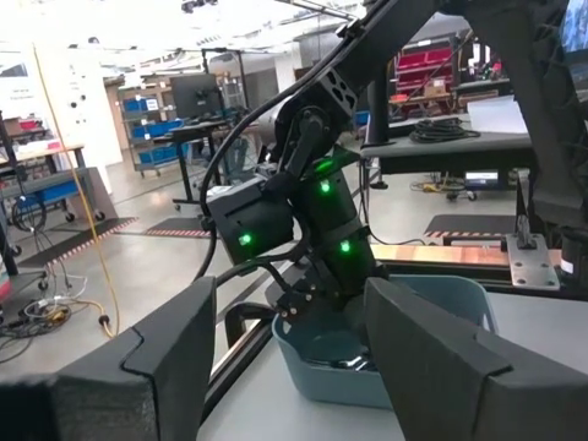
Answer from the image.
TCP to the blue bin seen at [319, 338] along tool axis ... 31.3 centimeters
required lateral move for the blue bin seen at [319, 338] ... right
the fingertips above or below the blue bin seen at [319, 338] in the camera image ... above
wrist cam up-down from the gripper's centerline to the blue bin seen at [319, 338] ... down: 24.3 centimeters
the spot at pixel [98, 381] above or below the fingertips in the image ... below
